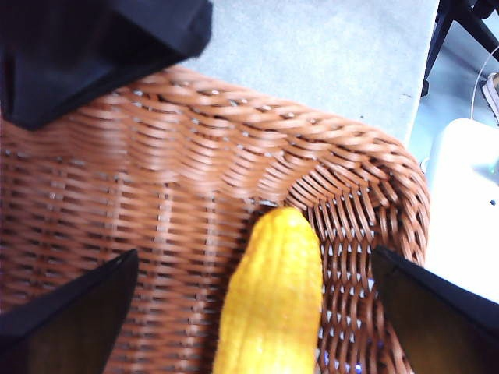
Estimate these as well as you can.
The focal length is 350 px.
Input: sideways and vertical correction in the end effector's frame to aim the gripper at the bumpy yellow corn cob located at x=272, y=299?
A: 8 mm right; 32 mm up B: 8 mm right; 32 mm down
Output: B
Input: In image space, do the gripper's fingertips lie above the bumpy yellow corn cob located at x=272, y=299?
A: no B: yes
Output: B
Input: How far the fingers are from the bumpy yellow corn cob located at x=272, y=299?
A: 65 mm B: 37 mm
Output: B
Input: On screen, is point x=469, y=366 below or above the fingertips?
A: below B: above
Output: A
